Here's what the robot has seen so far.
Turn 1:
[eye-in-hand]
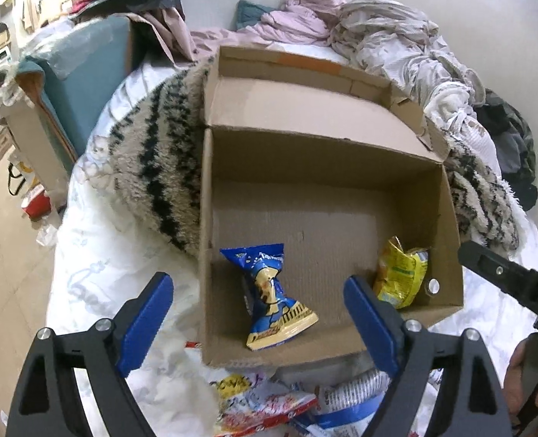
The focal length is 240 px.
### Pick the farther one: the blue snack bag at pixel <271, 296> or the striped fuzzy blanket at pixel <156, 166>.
The striped fuzzy blanket.

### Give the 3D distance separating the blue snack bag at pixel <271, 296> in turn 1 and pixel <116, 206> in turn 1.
About 25.1 centimeters.

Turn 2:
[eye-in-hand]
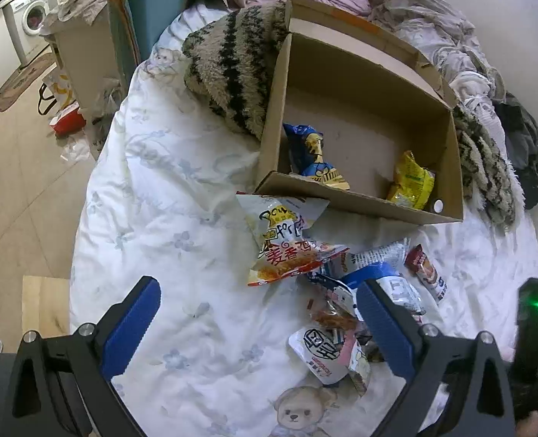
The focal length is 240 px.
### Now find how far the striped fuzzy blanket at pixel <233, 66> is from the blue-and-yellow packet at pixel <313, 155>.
About 16.7 centimeters.

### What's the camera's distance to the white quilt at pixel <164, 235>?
About 23.3 centimeters.

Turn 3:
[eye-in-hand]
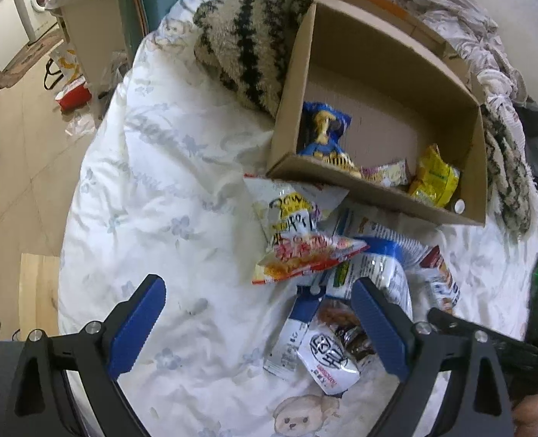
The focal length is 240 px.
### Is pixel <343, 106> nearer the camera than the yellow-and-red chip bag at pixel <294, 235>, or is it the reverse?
The yellow-and-red chip bag at pixel <294, 235>.

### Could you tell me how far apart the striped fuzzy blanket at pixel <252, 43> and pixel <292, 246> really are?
About 23.4 centimeters.

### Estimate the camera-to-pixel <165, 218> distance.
About 20.8 centimeters.

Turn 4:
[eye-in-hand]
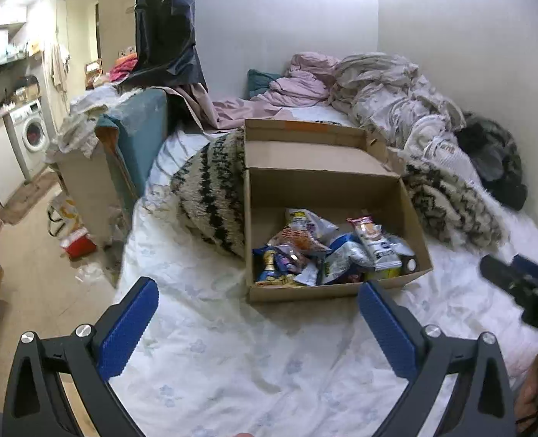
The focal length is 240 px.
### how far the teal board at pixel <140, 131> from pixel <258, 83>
About 115.7 centimeters.

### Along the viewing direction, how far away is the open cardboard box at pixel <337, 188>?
About 40.3 centimeters.

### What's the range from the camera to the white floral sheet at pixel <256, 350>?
About 28.0 centimeters.

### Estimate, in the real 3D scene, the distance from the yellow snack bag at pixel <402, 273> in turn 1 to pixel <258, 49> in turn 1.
About 34.5 centimeters.

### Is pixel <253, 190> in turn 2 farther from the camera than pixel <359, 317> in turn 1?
Yes.

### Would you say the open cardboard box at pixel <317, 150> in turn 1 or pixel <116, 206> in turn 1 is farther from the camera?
Pixel <116, 206> in turn 1.

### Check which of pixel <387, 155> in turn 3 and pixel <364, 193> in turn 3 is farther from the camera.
Pixel <387, 155> in turn 3.

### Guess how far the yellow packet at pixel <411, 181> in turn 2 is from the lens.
About 29.2 centimeters.

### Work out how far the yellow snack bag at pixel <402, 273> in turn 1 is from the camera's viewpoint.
About 23.8 centimeters.

